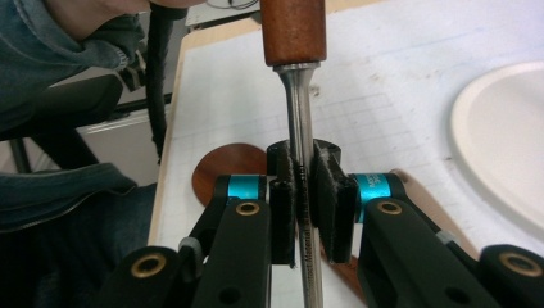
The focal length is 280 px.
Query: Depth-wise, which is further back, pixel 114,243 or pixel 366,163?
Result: Pixel 114,243
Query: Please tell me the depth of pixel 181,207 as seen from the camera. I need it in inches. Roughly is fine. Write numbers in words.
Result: Ten inches
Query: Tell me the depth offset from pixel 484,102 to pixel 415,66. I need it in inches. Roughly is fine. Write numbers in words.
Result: Three inches
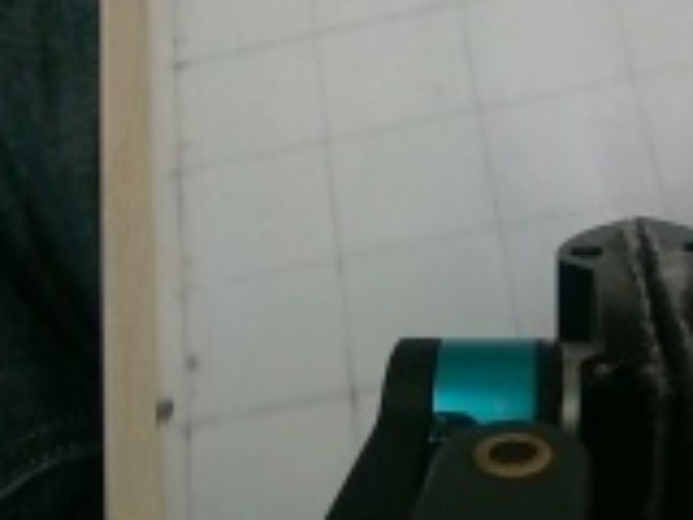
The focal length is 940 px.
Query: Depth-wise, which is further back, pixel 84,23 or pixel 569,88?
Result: Pixel 84,23
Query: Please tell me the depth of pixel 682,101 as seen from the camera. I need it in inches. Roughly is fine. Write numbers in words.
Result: Five inches
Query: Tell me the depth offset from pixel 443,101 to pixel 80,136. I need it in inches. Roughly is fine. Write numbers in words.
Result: Five inches
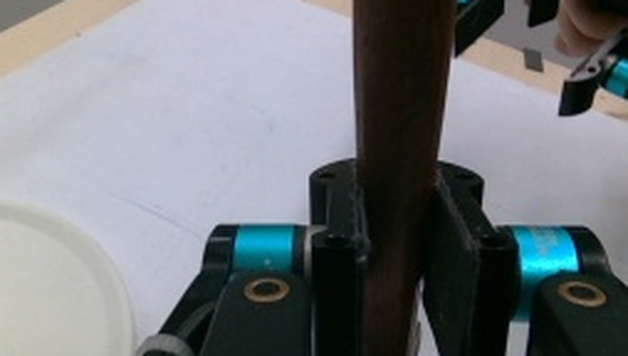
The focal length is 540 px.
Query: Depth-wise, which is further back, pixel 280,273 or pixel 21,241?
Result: Pixel 21,241
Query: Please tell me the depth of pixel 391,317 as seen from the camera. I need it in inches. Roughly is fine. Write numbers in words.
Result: Four inches
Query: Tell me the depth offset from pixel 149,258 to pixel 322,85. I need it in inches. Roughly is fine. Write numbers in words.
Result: Six inches
